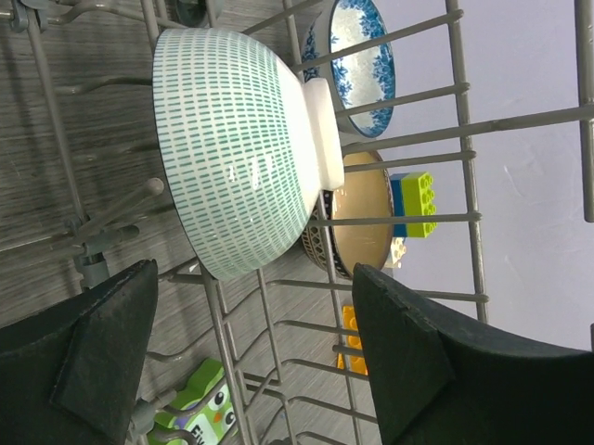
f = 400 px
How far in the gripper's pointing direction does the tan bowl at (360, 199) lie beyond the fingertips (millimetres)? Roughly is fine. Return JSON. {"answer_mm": 169}
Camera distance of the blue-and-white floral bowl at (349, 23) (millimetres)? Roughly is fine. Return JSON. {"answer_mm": 351}
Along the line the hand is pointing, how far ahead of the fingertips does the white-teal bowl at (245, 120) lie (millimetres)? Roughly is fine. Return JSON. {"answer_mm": 35}
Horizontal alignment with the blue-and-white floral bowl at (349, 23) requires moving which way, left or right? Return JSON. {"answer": "right"}
